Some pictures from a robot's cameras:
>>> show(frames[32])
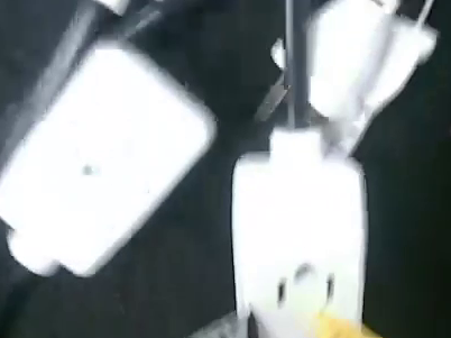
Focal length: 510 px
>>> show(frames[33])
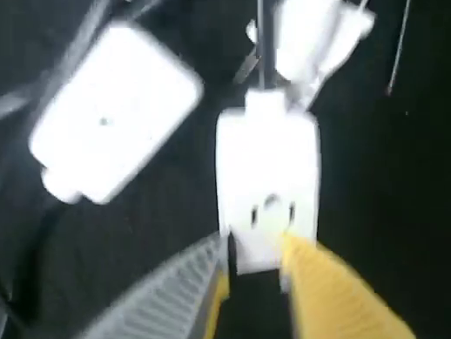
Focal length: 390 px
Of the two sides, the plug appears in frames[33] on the left.
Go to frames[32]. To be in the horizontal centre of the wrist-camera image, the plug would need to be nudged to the right.
